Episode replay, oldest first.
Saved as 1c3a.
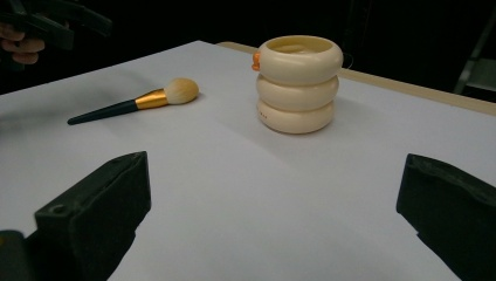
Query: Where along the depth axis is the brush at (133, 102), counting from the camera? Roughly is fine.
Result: Somewhere near 39 centimetres.
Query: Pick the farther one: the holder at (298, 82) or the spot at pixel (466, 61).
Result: That's the spot at pixel (466, 61).
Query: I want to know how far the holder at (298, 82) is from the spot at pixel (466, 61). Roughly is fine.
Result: It comes to 157 centimetres.
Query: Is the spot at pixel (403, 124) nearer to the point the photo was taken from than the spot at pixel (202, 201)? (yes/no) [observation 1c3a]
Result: no
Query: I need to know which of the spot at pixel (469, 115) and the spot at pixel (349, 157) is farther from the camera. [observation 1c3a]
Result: The spot at pixel (469, 115) is the farther one.
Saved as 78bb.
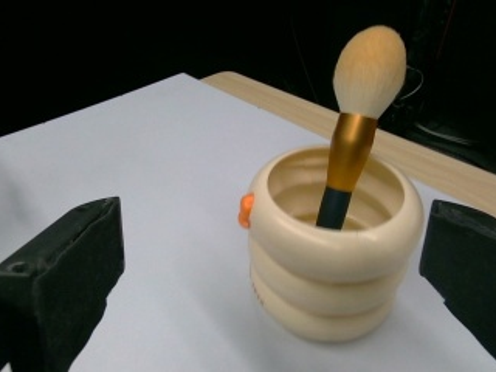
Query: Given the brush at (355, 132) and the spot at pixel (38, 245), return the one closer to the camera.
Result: The spot at pixel (38, 245) is closer to the camera.
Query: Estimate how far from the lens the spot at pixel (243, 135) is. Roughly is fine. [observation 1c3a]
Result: Roughly 32 centimetres.
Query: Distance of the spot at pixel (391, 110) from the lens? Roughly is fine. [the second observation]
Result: The depth is 146 centimetres.
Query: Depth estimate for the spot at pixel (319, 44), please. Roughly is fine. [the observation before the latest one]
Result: That's 32 centimetres.
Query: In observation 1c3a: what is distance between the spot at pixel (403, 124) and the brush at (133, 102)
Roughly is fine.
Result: Around 38 centimetres.
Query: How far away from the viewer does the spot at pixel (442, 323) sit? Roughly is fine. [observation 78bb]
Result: It's about 23 centimetres away.
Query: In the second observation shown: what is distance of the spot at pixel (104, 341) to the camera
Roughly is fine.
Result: It's about 23 centimetres away.
